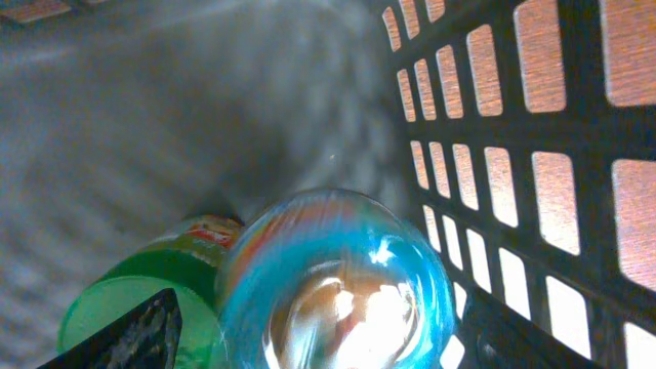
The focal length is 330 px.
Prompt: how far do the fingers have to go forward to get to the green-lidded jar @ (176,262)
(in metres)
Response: The green-lidded jar @ (176,262): 0.033 m.

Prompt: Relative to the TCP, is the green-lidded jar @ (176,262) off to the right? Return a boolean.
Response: false

